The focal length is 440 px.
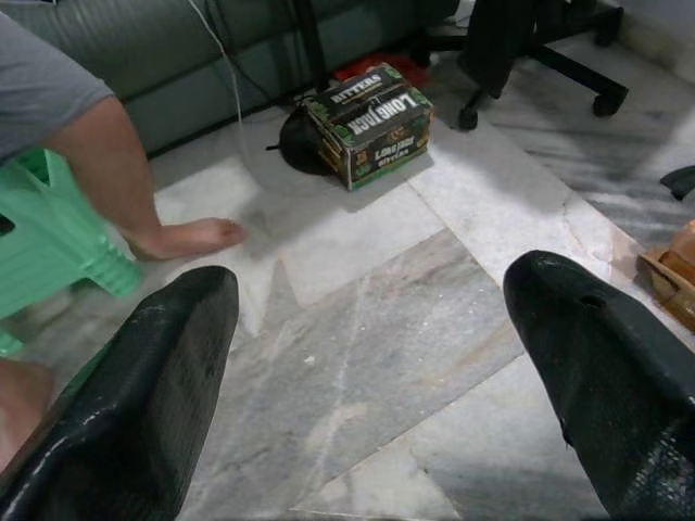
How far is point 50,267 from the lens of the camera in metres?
0.85

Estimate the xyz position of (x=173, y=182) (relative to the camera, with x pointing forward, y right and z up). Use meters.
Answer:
(1.127, -0.450, 0.198)

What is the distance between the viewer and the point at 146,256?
976 mm

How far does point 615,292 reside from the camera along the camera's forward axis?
0.07 m

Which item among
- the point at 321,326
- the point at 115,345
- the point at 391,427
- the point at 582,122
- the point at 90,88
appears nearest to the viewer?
the point at 115,345

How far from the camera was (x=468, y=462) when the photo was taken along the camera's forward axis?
0.70m

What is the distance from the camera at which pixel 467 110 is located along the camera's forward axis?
41.63 inches

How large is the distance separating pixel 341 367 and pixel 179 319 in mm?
763

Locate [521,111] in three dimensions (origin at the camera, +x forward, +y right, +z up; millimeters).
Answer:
(1114, 438, 379)

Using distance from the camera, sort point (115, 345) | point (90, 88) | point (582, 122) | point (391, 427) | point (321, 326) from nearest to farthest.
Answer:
point (115, 345), point (90, 88), point (391, 427), point (321, 326), point (582, 122)

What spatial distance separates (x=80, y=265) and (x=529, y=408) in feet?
2.89

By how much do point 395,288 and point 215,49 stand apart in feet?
2.22

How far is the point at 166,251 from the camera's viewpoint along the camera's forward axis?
3.113 ft

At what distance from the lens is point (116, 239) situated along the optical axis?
97.2cm

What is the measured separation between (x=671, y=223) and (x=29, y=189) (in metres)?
1.20

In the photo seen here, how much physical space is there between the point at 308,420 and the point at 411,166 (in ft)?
2.03

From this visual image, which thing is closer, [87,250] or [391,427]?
[391,427]

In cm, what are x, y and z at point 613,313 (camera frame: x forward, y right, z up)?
(6.9, 4.1, -0.8)

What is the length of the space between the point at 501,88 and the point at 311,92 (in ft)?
1.75

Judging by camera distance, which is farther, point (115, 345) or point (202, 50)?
point (202, 50)

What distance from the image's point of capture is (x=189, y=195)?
3.598ft

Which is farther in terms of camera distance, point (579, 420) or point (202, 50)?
point (202, 50)

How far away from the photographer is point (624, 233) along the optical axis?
0.88m
